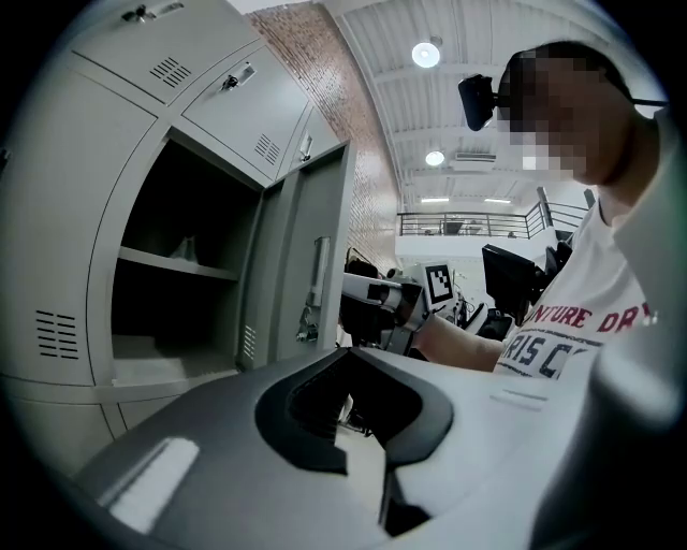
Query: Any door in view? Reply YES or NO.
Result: YES
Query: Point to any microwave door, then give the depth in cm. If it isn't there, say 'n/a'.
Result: n/a
